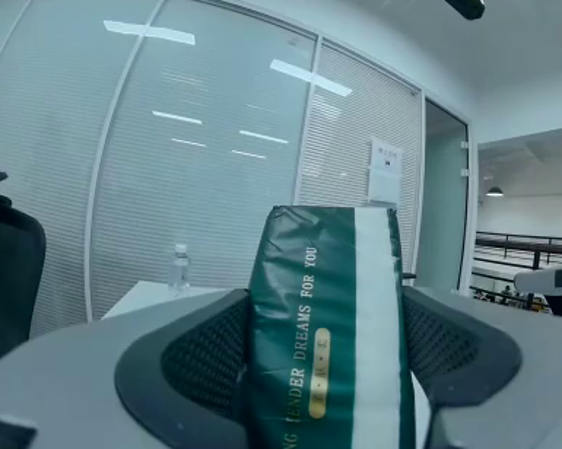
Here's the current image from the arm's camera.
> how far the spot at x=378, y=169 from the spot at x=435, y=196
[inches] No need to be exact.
Somewhere around 45 inches.
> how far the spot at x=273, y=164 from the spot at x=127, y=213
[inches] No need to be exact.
Somewhere around 33 inches.
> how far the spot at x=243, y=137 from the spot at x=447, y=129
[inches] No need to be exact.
Somewhere around 91 inches.
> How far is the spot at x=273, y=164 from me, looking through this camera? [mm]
Maybe 1240 millimeters.
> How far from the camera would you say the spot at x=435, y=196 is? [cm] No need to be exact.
Its depth is about 203 centimeters.
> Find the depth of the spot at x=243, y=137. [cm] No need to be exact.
Depth: 118 centimeters.
